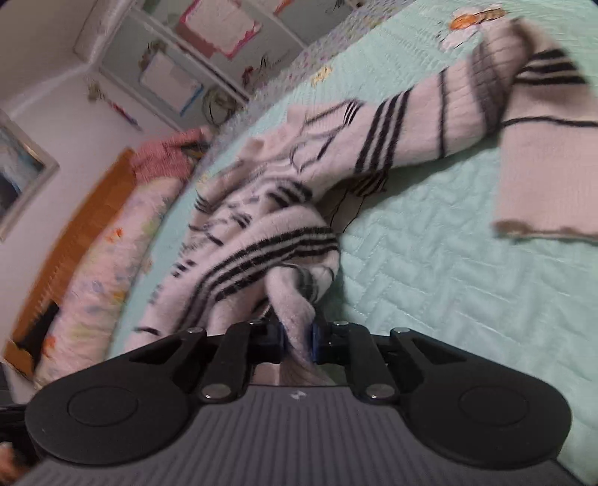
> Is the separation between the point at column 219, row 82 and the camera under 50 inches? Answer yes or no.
no
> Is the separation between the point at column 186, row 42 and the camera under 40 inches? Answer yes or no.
no
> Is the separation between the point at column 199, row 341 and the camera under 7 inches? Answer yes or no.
yes
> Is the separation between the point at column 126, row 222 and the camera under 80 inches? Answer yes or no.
yes
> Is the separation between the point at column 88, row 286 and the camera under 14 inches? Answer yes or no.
no
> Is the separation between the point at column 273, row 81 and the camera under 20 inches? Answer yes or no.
no
